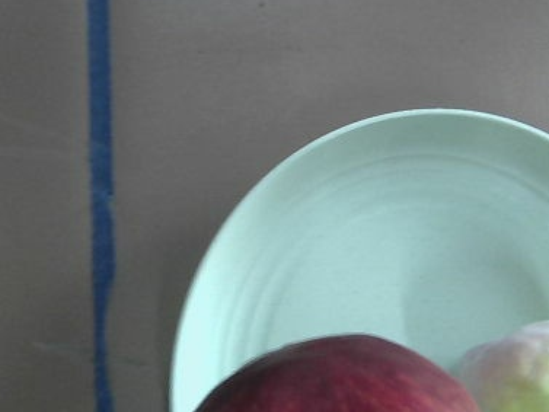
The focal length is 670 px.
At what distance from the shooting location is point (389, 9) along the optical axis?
0.327m

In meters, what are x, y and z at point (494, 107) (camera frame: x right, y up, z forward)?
(0.108, 0.049, 0.328)

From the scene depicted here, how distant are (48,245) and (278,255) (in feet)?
0.331

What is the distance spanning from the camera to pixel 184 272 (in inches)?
11.89

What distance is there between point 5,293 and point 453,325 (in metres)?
0.198

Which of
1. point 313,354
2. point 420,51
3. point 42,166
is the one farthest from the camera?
point 420,51

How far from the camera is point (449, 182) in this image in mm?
309

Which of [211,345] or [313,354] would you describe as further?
[211,345]

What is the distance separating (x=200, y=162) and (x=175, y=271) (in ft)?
0.166

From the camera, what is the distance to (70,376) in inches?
11.51

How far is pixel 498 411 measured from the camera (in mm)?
239

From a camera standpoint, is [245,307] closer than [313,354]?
No

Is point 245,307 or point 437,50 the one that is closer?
point 245,307

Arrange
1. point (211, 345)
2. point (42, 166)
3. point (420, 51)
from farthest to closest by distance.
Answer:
point (420, 51) → point (42, 166) → point (211, 345)

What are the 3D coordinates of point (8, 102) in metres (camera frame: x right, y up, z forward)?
(-0.119, 0.046, 0.300)

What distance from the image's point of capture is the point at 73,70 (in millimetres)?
305

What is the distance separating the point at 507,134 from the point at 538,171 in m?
0.023

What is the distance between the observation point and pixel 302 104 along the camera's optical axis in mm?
316

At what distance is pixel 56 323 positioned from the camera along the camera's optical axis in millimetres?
294

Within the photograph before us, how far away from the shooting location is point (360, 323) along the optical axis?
0.302 m

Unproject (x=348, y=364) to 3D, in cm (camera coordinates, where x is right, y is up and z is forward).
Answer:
(1.8, -3.8, 16.2)

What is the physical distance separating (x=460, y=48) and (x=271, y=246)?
5.47 inches

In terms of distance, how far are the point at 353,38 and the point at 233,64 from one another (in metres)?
0.060
